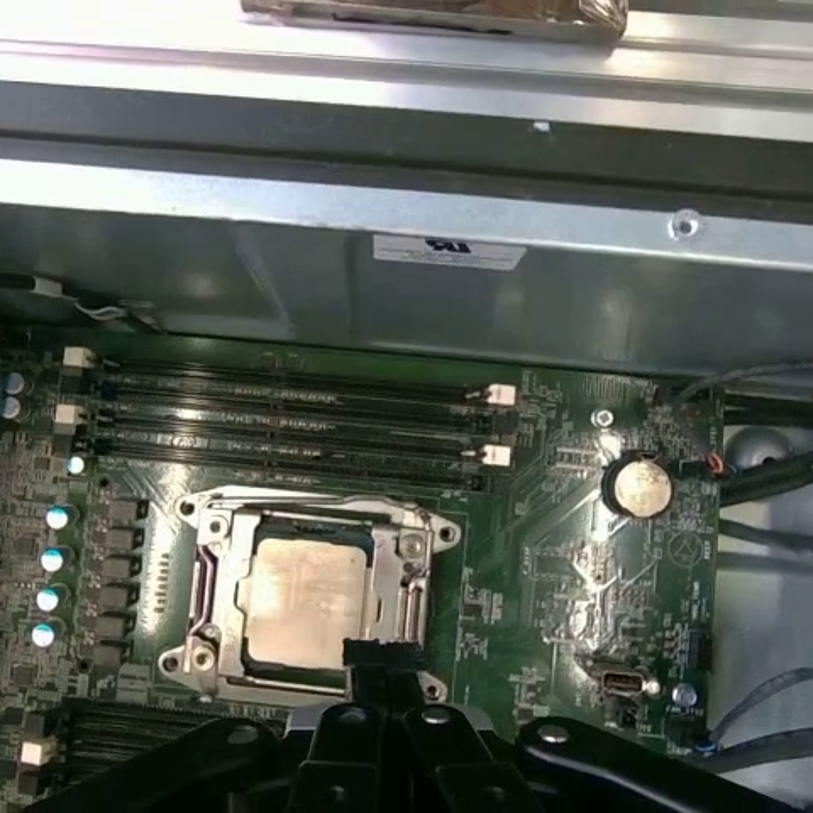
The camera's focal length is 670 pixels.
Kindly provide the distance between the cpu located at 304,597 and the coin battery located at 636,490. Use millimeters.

About 123 mm.

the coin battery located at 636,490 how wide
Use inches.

0.9 in

